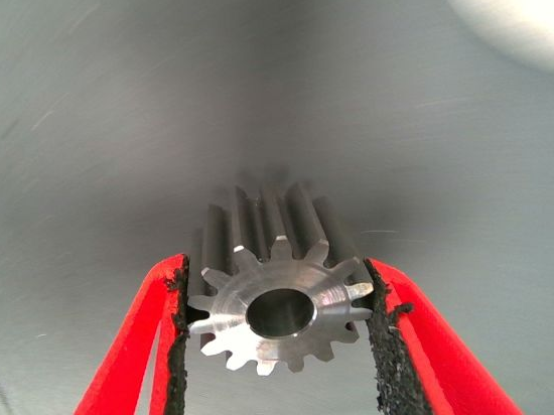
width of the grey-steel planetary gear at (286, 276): 3.8 cm
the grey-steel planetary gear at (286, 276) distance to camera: 8.1 cm
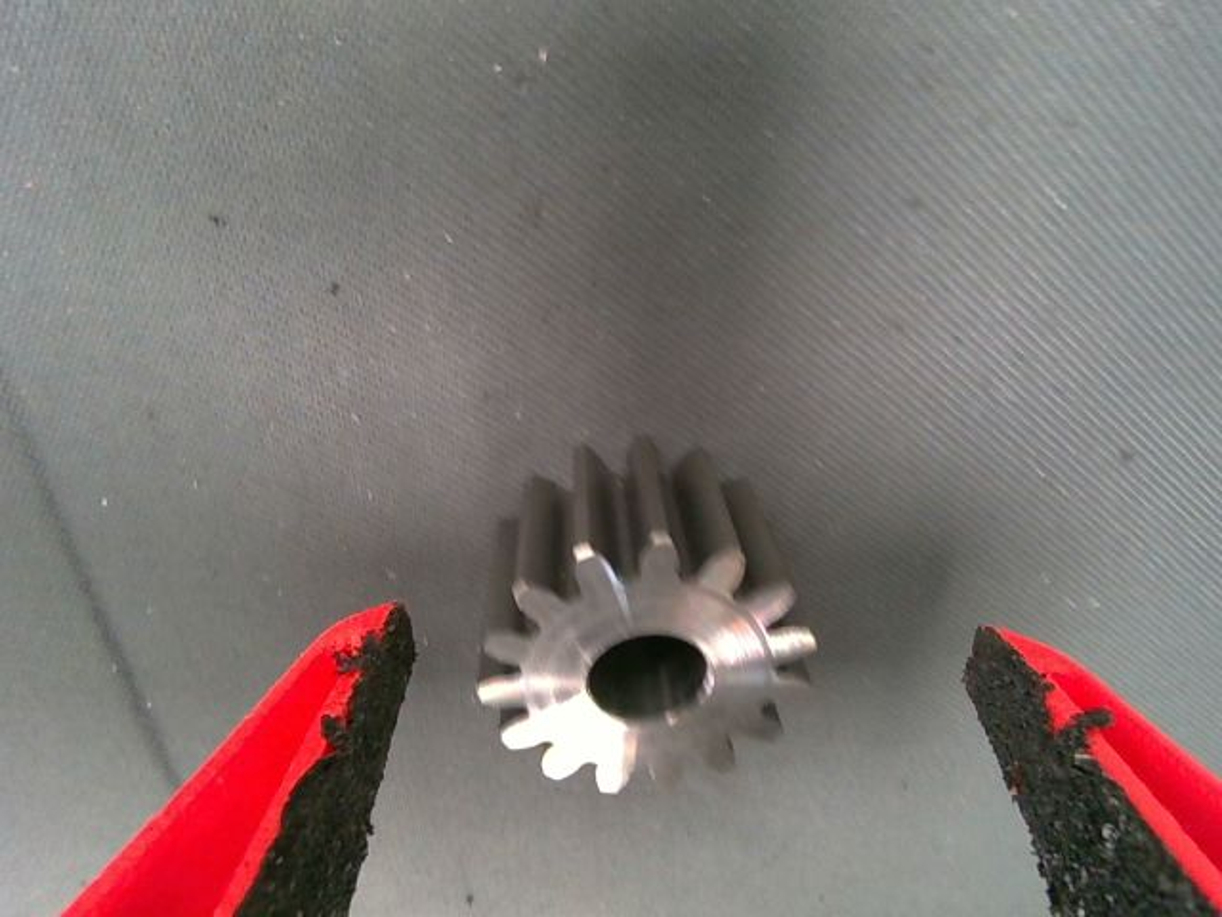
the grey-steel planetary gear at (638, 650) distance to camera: 9.2 cm
